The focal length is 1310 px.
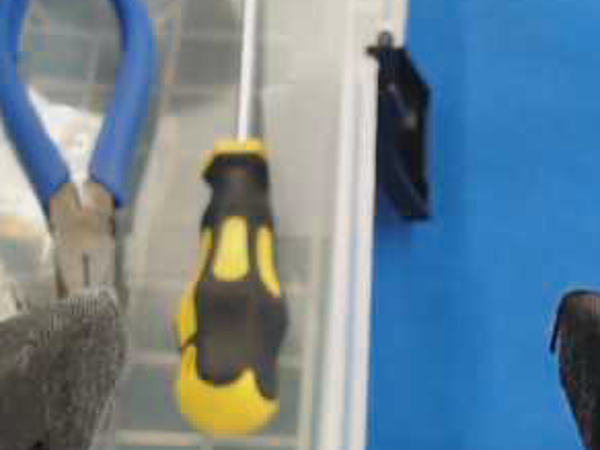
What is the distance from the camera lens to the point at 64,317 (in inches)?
5.87

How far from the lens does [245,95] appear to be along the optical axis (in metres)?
0.381

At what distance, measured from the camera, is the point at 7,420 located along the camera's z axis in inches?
5.05

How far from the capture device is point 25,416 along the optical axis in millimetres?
133

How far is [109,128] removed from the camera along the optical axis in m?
0.356

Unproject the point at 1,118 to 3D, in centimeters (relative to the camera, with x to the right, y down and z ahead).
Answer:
(-8.4, -3.0, 37.0)

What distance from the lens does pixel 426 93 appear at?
37.5cm

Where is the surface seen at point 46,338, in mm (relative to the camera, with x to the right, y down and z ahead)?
(-27, 12, 141)

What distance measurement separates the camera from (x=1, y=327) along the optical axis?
146 millimetres

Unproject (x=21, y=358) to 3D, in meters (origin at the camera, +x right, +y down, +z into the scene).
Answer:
(-0.028, 0.014, 0.133)

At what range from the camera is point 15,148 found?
1.197 feet

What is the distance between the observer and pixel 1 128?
376 millimetres
